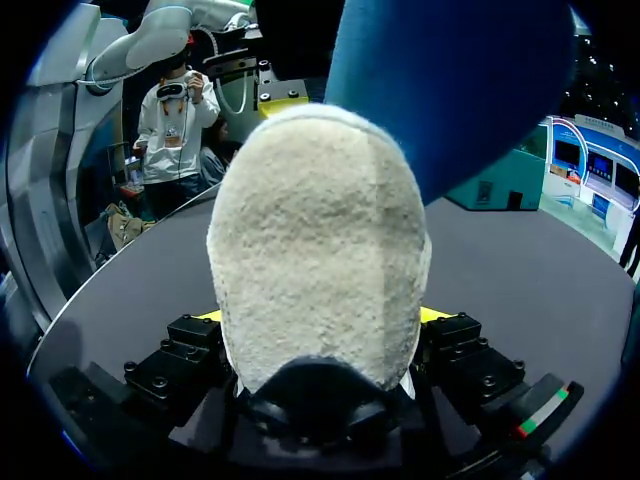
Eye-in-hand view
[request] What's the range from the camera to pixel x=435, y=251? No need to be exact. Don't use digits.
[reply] nine inches
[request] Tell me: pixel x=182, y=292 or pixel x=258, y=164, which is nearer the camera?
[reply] pixel x=258, y=164
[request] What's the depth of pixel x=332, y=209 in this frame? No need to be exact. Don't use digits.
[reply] two inches
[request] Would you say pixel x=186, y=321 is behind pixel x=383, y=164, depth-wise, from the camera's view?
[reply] yes
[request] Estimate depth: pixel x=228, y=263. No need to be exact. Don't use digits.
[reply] two inches
